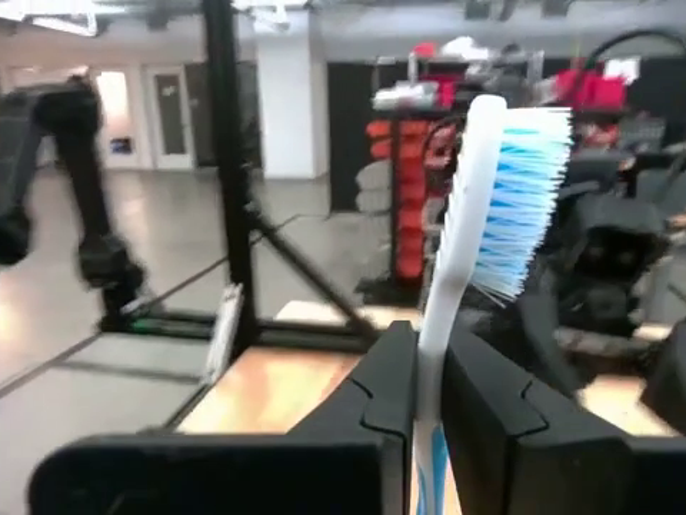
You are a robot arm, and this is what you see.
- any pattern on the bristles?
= Yes, they're white at the outside with blue criss-crossing strands in the middle.
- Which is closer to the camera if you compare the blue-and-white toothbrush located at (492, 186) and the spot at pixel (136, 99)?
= blue-and-white toothbrush located at (492, 186)
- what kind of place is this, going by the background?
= an indoor workshop or robotics lab
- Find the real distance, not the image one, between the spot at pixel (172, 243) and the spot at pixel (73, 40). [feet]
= 9.9
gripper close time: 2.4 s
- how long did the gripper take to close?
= 2.4 s
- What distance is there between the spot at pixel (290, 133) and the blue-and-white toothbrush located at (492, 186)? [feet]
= 19.0
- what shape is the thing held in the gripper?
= It's long and thin, with a slightly curved neck and a rounded tip.
